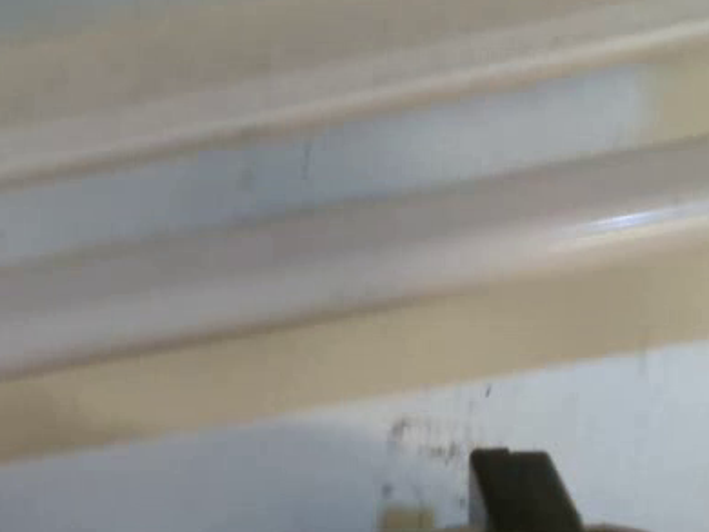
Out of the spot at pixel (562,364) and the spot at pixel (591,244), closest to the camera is the spot at pixel (591,244).
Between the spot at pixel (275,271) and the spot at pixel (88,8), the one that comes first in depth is the spot at pixel (275,271).
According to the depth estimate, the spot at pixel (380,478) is 318 millimeters from the camera.
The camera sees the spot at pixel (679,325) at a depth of 320 millimeters.
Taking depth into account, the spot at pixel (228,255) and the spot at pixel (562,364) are 139 millimeters apart.
